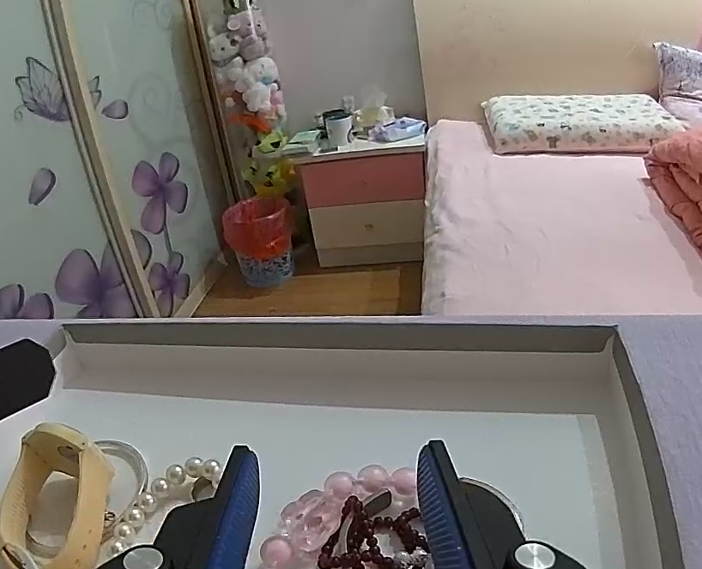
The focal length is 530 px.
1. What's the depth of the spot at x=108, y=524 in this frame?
~20 centimetres
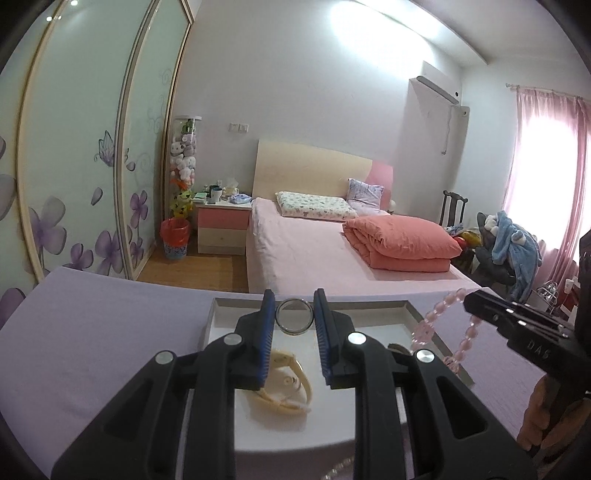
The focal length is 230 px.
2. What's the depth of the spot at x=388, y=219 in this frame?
~139 centimetres
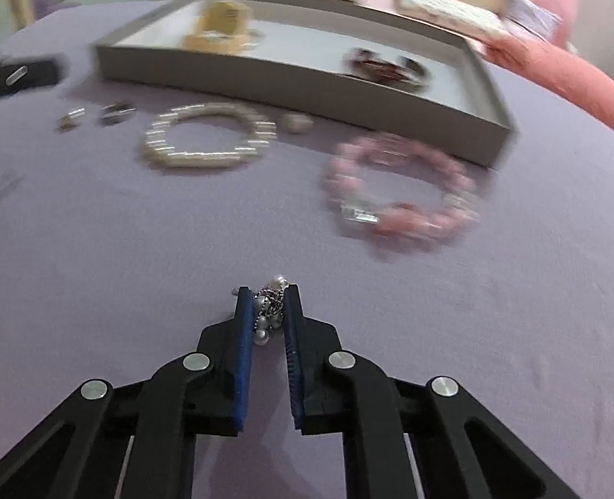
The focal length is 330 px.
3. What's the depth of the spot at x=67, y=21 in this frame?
~34 centimetres
